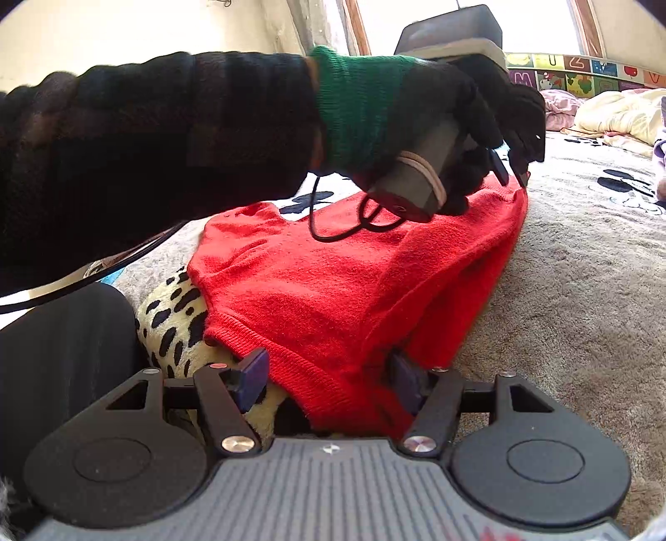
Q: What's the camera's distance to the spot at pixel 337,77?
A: Relative to the camera, the spot at pixel 337,77 sits at a depth of 11.8 cm.
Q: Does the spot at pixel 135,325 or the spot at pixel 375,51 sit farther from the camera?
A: As for the spot at pixel 135,325 and the spot at pixel 375,51, the farther away is the spot at pixel 375,51.
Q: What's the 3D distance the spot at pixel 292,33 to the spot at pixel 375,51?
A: The Euclidean distance from the spot at pixel 292,33 to the spot at pixel 375,51 measures 68.1 cm.
